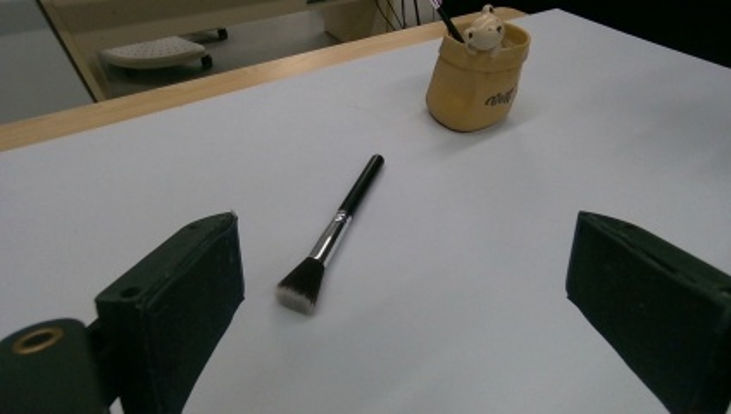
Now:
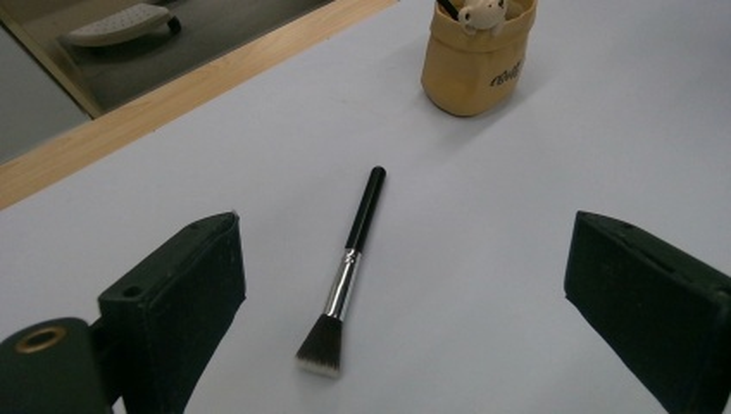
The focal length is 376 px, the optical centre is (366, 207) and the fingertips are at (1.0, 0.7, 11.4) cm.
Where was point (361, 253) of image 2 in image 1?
[352, 217]
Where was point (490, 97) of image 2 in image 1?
[484, 116]
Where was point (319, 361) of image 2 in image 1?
[298, 290]
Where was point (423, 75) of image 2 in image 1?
[428, 92]
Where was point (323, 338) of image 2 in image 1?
[305, 274]
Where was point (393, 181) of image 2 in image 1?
[390, 170]
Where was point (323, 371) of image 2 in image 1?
[299, 300]
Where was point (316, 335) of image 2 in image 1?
[300, 271]
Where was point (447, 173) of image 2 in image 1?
[439, 170]
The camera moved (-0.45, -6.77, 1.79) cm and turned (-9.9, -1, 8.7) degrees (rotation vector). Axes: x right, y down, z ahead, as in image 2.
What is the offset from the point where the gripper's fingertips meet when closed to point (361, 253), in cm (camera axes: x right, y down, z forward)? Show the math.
Same point in image 1: (352, 217)
Lens distortion: small
Without the rotation = (352, 217) rotated by (9.9, 1, -8.7) degrees = (355, 153)
Shift in y = 153 - 253 = -100 px
Pixels from centre = 153 - 207 = -54 px
Depth = (focal length * move down - pixels from centre * move ahead) / shift = (376 * (-6.77) - (-54) * 1.79) / (-100) = (-2545.52 - (-96.66)) / (-100) = -2448.86 / (-100) = 24.5 cm
Right of the camera = (x - centre x) * depth / focal length = (361 - 366) * 24.5 / 376 = -0.3 cm
Down from the camera = (y - centre y) * depth / focal length = (253 - 207) * 24.5 / 376 = 3.0 cm
From the fingertips = (right, down, depth) - fingertips = (-0.3, 3.0, 24.5) - (1.0, 0.7, 11.4) = (-1.3, 2.3, 13.1) cm
Between the fingers? no
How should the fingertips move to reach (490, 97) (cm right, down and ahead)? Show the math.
Same point in image 1: (484, 116)
Lens distortion: small
Without the rotation = (484, 116) rotated by (9.9, 1, -8.7) degrees = (478, 24)
Shift in y = 24 - 97 = -73 px
Pixels from centre = 24 - 207 = -183 px
Depth = (focal length * move down - pixels from centre * move ahead) / shift = (376 * (-6.77) - (-183) * 1.79) / (-73) = (-2545.52 - (-327.57)) / (-73) = -2217.95 / (-73) = 30.4 cm
Right of the camera = (x - centre x) * depth / focal length = (490 - 366) * 30.4 / 376 = 10.0 cm
Down from the camera = (y - centre y) * depth / focal length = (97 - 207) * 30.4 / 376 = -8.9 cm
From the fingertips = (right, down, depth) - fingertips = (10.0, -8.9, 30.4) - (1.0, 0.7, 11.4) = (9.0, -9.6, 19.0) cm
Between the fingers? no
